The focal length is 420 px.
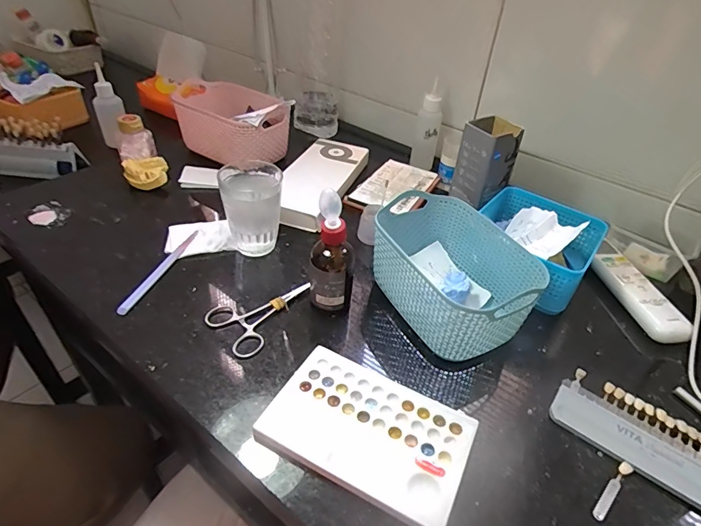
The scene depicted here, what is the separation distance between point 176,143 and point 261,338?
461 millimetres

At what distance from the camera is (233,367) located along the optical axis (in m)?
0.378

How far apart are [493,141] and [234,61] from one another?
71.8 cm

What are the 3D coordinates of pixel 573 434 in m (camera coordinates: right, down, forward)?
(0.187, 0.144, 0.346)

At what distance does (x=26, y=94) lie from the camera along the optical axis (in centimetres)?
95.4

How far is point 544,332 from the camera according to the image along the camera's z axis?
433mm

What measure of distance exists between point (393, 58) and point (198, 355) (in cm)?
73.1

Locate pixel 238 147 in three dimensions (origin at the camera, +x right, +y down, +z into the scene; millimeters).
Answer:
(-167, -174, 643)

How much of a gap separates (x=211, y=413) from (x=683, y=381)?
43.9 centimetres

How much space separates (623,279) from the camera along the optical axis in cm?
47.9

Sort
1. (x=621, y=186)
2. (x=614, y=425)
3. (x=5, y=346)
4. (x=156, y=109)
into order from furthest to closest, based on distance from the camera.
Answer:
(x=156, y=109)
(x=5, y=346)
(x=621, y=186)
(x=614, y=425)

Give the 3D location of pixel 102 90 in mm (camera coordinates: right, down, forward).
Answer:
(-473, -330, 828)

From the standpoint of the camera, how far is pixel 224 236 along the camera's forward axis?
53.0cm

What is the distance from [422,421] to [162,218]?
0.421 m

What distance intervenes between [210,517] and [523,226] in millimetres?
469

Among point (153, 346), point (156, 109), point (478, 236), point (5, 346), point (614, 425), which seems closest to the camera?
point (614, 425)

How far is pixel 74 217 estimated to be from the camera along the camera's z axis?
1.839ft

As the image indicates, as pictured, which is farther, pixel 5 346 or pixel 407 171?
pixel 5 346

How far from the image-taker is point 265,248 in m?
0.508

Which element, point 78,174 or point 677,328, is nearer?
point 677,328

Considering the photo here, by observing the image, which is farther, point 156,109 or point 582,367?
point 156,109

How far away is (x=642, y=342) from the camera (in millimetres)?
432

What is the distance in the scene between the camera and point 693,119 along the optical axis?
0.776m
